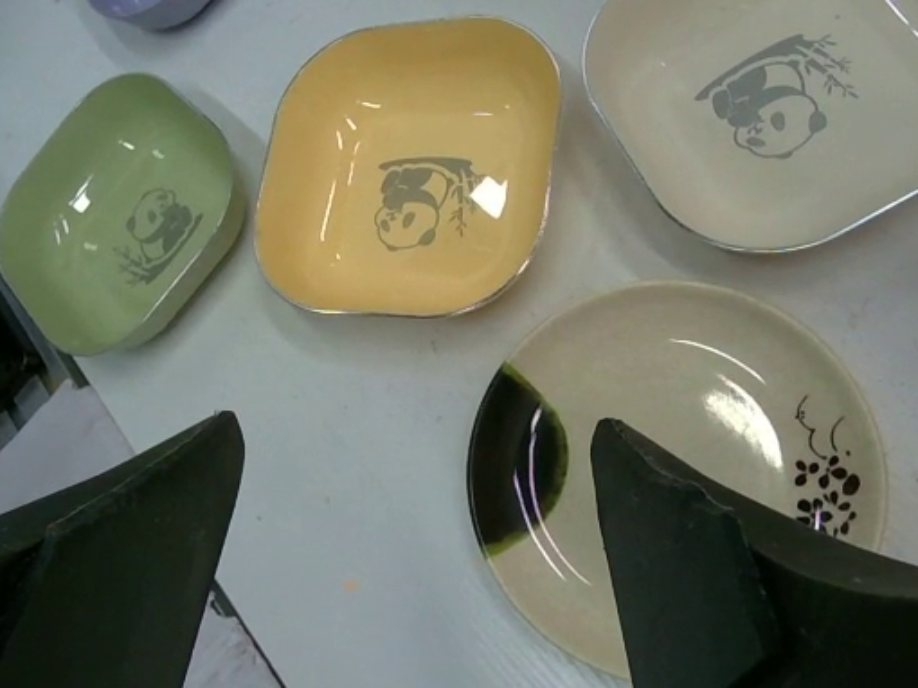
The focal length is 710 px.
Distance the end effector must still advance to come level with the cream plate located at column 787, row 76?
roughly 198 mm
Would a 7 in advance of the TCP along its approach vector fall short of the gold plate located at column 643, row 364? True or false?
false
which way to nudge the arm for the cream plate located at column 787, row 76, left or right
right
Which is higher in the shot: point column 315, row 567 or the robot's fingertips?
the robot's fingertips
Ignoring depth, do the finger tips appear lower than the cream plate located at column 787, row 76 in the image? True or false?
true
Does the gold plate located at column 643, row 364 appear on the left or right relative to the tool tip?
right
